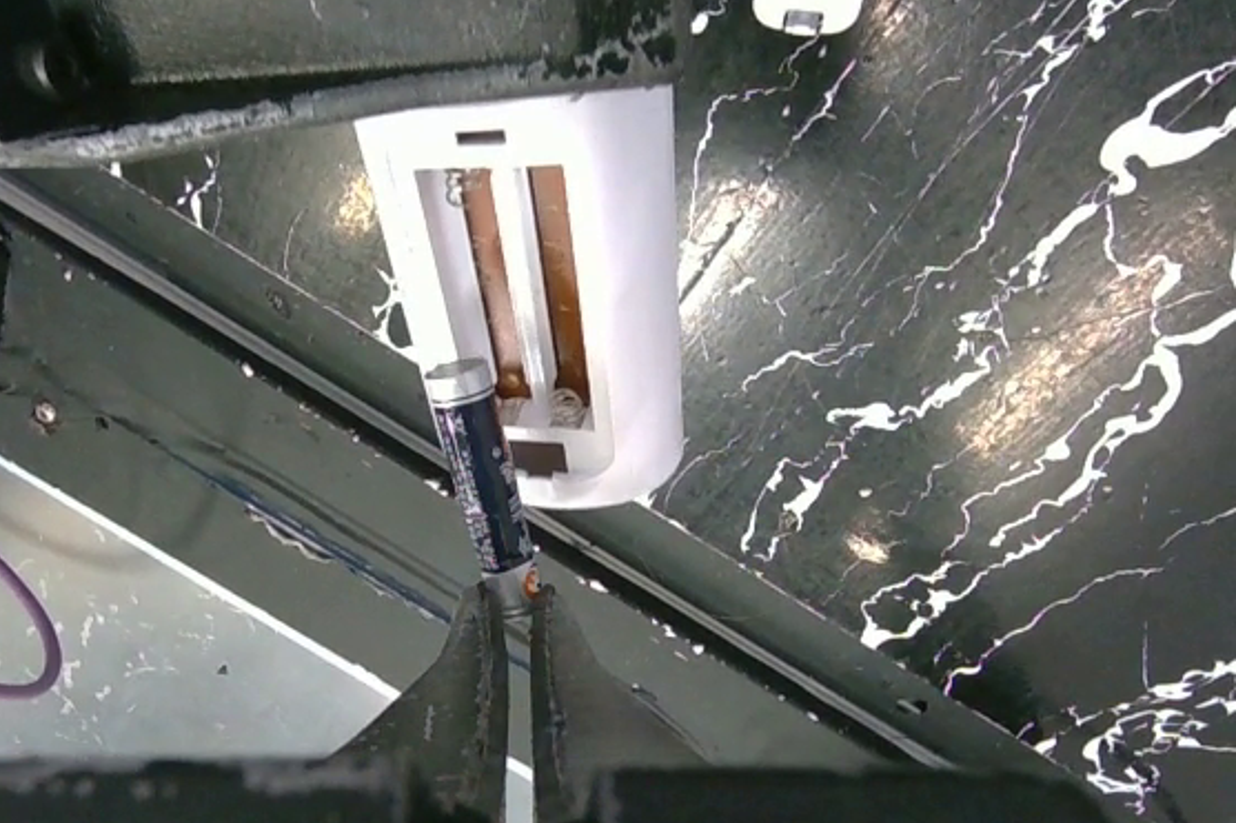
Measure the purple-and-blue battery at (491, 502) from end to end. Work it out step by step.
Actual size ~ 3.9 cm
Edges: (453, 362), (521, 608)
Size in the image = sqrt((521 - 453)**2 + (608 - 362)**2) = 255 px
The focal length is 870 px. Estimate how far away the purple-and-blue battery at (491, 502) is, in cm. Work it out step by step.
Distance = focal length * actual size / size in the image = 870 * 3.9 / 255 = 13.3 cm
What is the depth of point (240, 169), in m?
0.297
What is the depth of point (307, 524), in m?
0.379
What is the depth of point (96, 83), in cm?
10.6
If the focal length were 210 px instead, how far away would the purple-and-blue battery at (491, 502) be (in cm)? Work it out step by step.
Distance = focal length * actual size / size in the image = 210 * 3.9 / 255 = 3.2 cm
